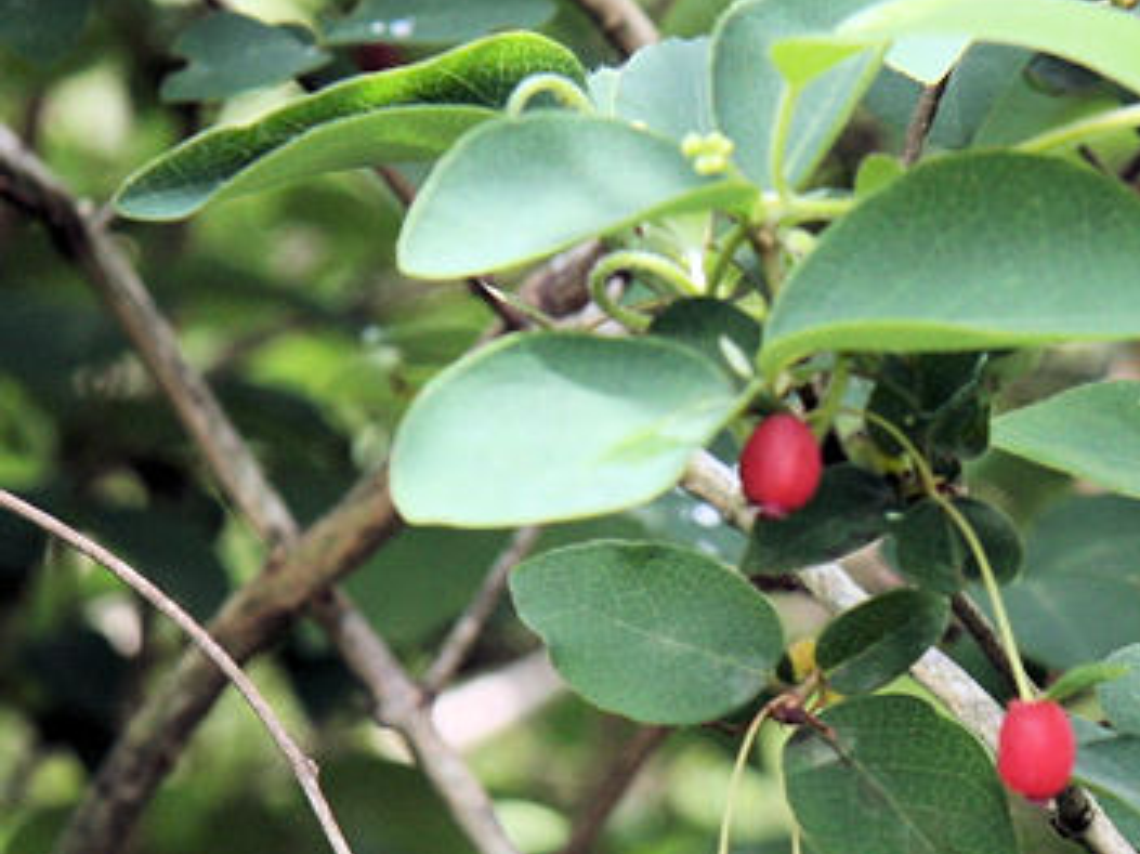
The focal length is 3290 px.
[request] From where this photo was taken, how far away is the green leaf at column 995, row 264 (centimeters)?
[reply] Estimated at 31.2 centimeters.
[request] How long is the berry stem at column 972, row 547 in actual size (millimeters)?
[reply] close to 34 millimeters
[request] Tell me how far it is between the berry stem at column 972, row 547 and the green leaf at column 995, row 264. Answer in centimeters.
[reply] Just about 5.0 centimeters.
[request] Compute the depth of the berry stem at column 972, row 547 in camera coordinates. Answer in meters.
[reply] 0.355 meters, roughly.
